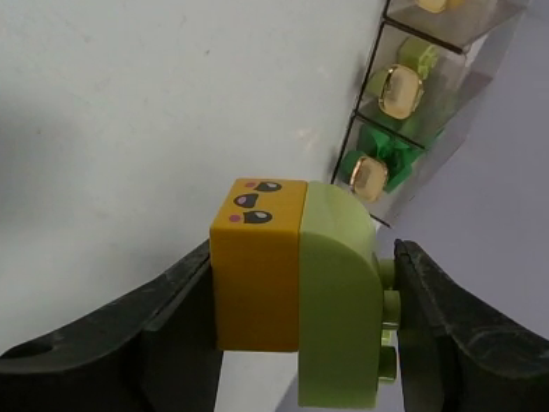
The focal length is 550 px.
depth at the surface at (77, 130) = 20.3cm
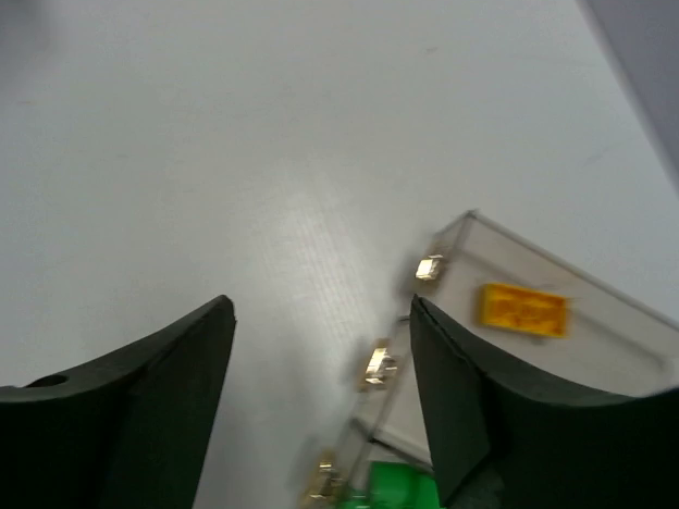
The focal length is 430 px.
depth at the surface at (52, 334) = 29.2cm
